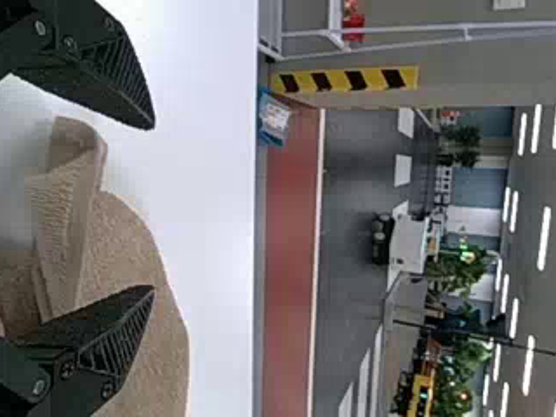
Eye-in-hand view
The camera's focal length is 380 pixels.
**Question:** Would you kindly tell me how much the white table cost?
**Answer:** I'm sorry, but I can't tell the table's price from a photo.

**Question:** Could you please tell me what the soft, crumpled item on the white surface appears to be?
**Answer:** A folded cloth or towel

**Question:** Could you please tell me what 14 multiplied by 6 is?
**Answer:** 14 multiplied by 6 is 84.

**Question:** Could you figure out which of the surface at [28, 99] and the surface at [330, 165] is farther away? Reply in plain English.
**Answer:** The surface at [330, 165] is farther.

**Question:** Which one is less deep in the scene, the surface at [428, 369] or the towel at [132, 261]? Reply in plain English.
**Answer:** The towel at [132, 261] is closer to the camera.

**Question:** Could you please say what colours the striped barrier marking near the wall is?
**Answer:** The striped marking is yellow and black.

